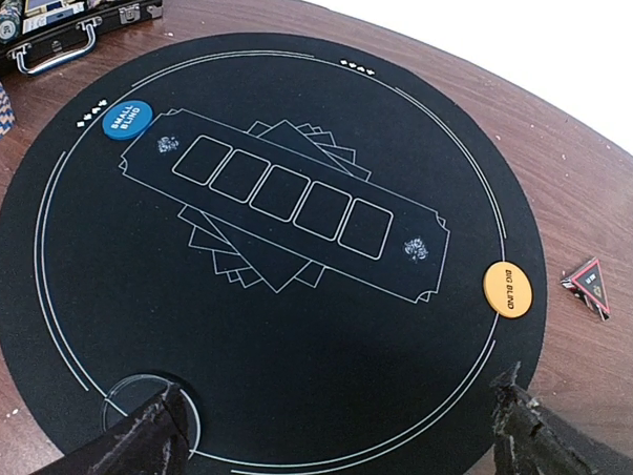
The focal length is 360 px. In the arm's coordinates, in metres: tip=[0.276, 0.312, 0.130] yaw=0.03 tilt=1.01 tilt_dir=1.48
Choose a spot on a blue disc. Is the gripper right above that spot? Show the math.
Blue disc: pixel (129, 118)
Where the gripper would land: (303, 420)
Gap right in the image ≈ -0.168 m
Gap up in the image ≈ 0.226 m
Image right, in the arm's axes = (cos(yaw), sin(yaw)) = (cos(0.03), sin(0.03)) = (1.000, 0.030)
Image up, in the arm's axes = (-sin(yaw), cos(yaw)) = (-0.030, 1.000)
Move = gap right × image right + gap up × image up = -0.168 × (1.000, 0.030) + 0.226 × (-0.030, 1.000) = (-0.175, 0.221) m
Target = tip + move = (0.276, 0.312) + (-0.175, 0.221) = (0.101, 0.533) m
Distance to move = √((-0.175)² + 0.221²) = 0.282 m
Lined up (within 0.02 m)? 0.282 ≥ 0.02, so no
